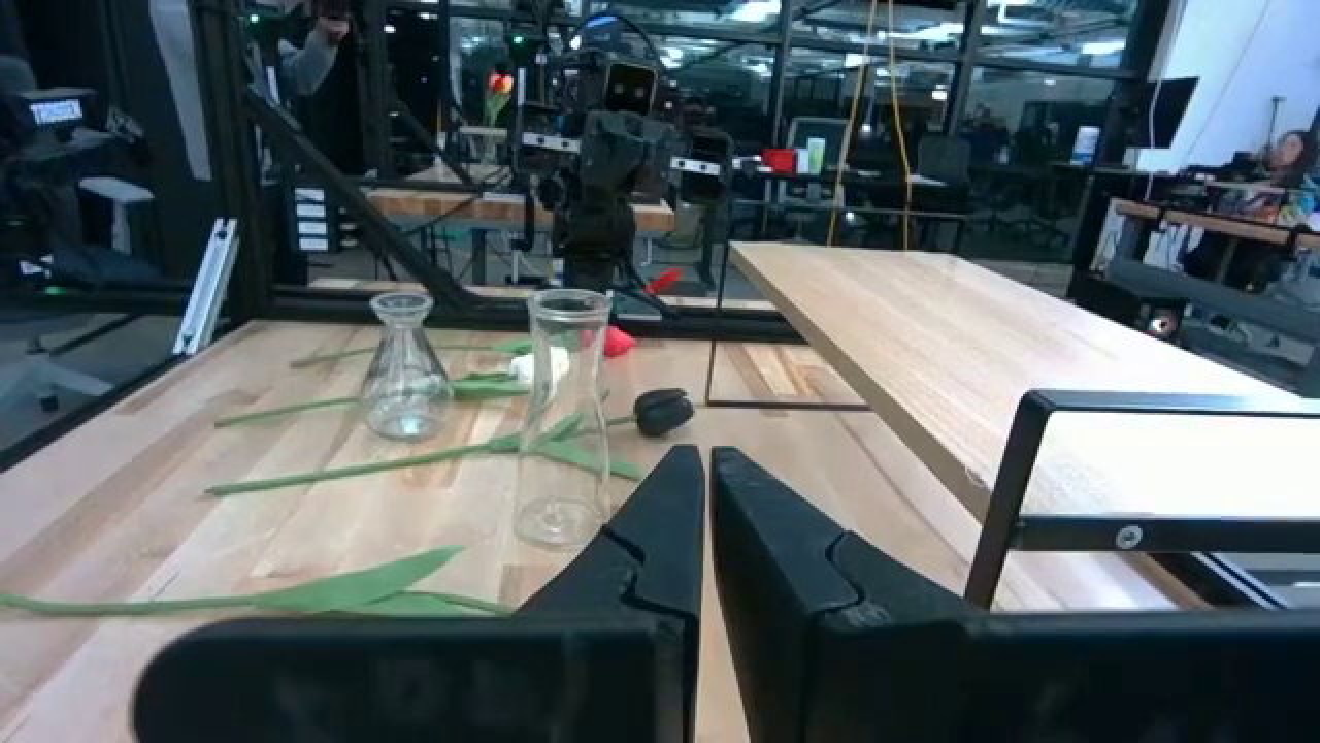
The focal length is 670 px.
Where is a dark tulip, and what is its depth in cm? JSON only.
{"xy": [663, 409], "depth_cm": 52.0}
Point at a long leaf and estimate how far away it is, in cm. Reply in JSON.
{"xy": [333, 595], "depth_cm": 33.7}
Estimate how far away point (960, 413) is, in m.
0.247
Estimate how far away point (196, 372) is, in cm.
57.5
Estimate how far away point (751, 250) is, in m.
0.516
